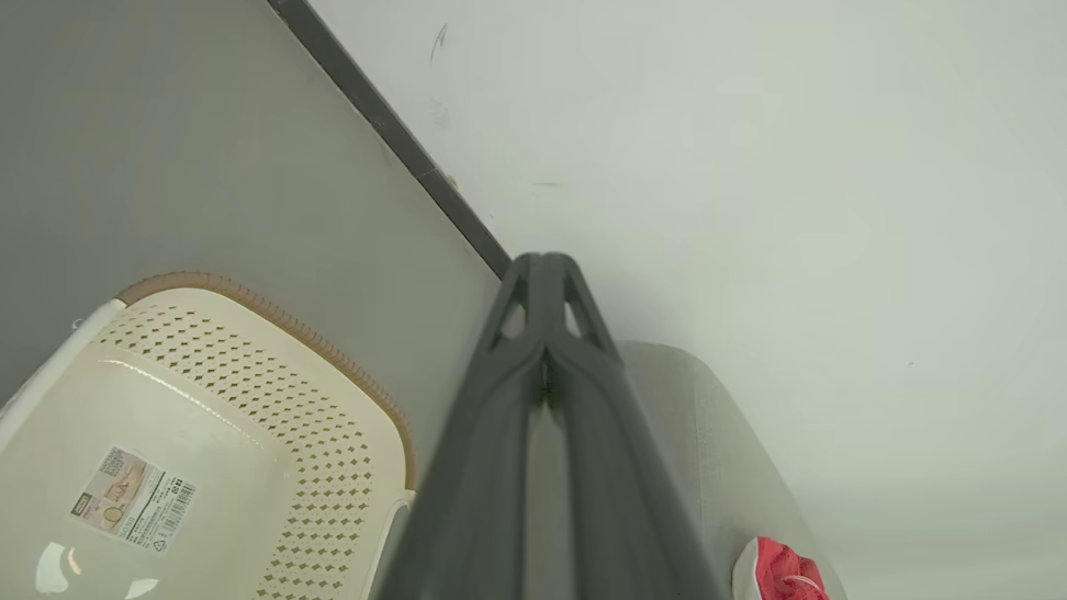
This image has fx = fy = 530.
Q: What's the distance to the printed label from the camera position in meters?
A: 0.426 metres
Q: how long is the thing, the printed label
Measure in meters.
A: 0.081 metres
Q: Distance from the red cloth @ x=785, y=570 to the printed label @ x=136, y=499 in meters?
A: 0.640 metres
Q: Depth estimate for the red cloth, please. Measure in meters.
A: 0.571 metres
